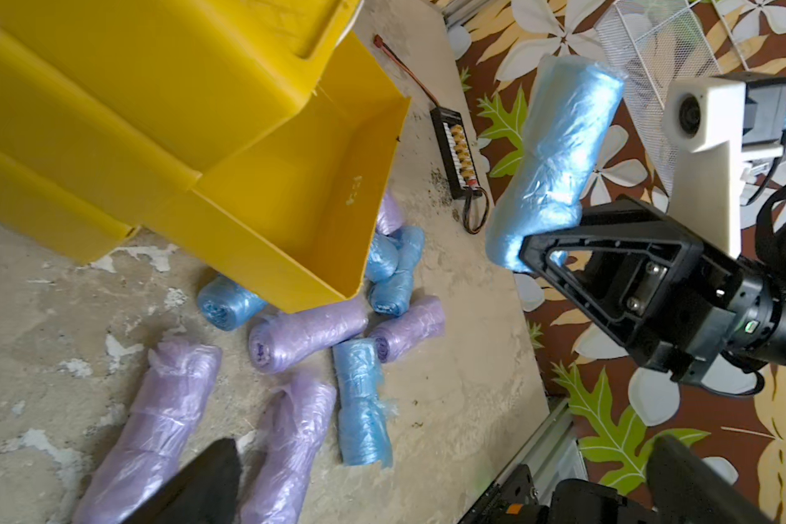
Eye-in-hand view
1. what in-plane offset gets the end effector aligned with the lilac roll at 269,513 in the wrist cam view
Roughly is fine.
Left: 0.12 metres, down: 0.20 metres.
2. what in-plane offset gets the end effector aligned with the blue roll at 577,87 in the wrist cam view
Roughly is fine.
Right: 0.06 metres, up: 0.05 metres.
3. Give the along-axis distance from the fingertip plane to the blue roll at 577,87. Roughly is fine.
0.14 metres.
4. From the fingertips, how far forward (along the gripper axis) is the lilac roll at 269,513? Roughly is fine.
0.11 metres.
